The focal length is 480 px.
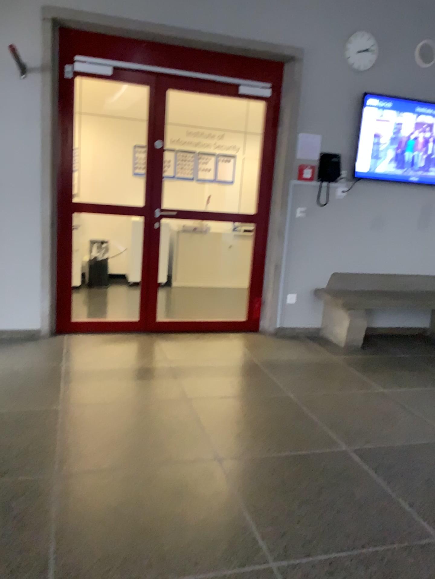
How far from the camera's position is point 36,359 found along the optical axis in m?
3.33

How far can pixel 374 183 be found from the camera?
4.44 meters

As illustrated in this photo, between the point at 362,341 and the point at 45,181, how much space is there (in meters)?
2.96

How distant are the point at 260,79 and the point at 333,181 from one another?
3.55 feet

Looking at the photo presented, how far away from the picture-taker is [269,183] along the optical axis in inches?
166

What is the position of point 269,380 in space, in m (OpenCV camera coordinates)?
(0.36, 0.66, 3.28)

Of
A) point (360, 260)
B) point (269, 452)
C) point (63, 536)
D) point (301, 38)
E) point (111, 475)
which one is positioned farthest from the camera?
point (360, 260)

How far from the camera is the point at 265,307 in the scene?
443 cm

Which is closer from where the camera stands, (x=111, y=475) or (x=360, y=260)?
(x=111, y=475)

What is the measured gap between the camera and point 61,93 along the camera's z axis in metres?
3.63

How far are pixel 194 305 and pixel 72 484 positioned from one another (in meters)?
2.82

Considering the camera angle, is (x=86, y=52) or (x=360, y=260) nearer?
(x=86, y=52)

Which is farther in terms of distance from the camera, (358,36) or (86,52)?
(358,36)

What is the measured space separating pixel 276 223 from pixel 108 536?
3082 millimetres

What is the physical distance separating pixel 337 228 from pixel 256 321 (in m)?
1.15

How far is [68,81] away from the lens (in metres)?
3.67

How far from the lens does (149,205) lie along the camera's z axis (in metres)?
4.03

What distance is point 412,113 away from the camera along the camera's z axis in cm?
434

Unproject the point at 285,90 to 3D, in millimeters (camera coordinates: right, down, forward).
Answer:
(580, -1627, 4043)

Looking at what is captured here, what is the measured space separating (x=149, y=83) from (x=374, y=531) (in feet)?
11.3

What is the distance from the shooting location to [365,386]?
3.29 m

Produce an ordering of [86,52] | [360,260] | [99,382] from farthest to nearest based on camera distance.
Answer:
[360,260]
[86,52]
[99,382]

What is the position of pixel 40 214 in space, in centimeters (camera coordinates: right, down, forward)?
(-136, -53, 371)
